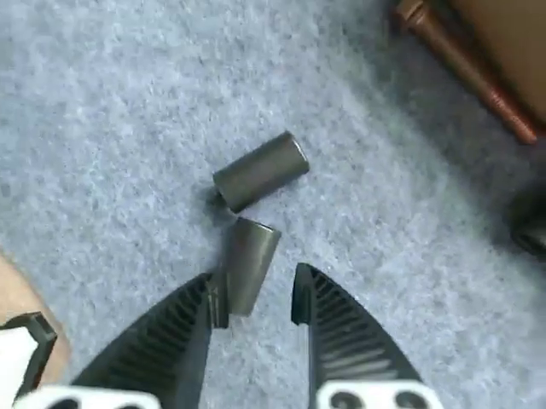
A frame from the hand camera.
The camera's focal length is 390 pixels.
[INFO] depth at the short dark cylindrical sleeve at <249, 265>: 0.15 m.
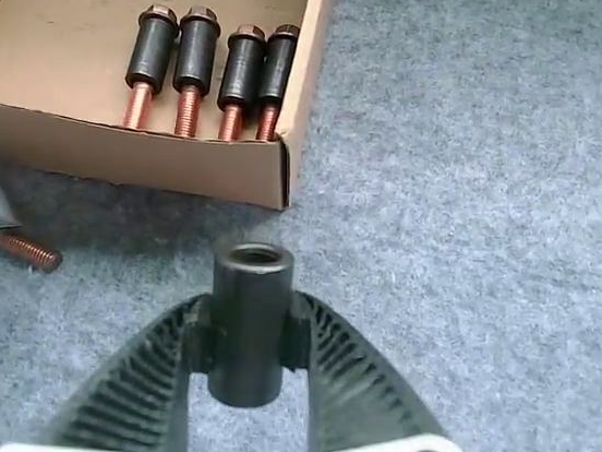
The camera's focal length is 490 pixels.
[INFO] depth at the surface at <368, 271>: 0.22 m.
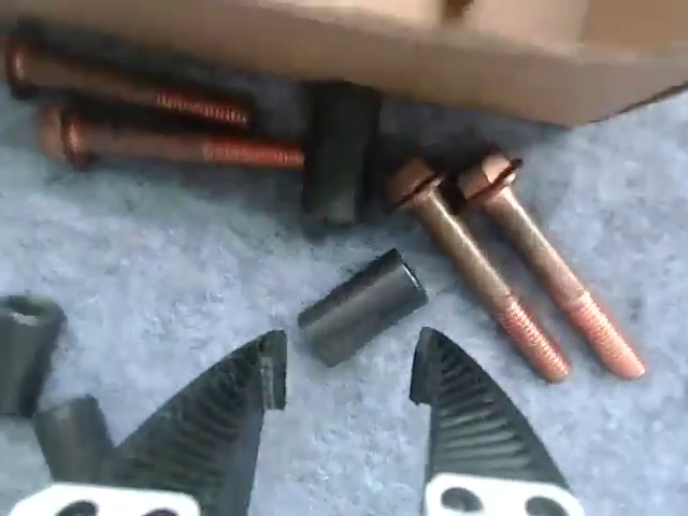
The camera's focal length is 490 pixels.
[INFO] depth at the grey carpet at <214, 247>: 0.15 m.
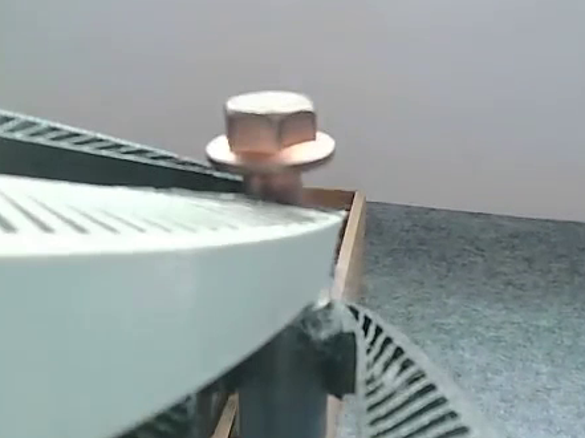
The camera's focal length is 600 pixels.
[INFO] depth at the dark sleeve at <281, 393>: 0.11 m.
